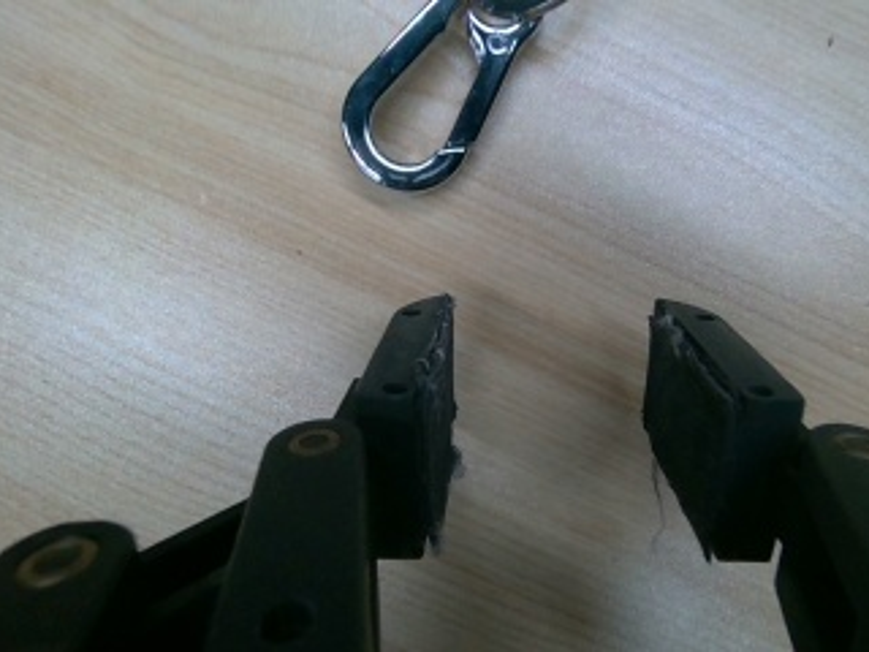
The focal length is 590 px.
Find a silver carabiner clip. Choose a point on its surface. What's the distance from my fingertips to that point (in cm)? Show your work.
Where the fingertips would meet: at (550, 360), depth ≈ 11.2 cm
Silver carabiner clip: at (490, 42), depth ≈ 10.7 cm
Ahead = object depth - fingertip depth = 10.7 - 11.2 = -0.5 cm
Right of the fingertips ≈ -1.1 cm
Down from the fingertips ≈ -5.8 cm
Distance = sqrt(ahead^2 + right^2 + down^2) = sqrt((-0.5)^2 + (-1.1)^2 + (-5.8)^2) = 5.9 cm
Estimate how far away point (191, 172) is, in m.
0.112
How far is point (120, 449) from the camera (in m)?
0.113
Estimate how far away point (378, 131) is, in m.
0.112
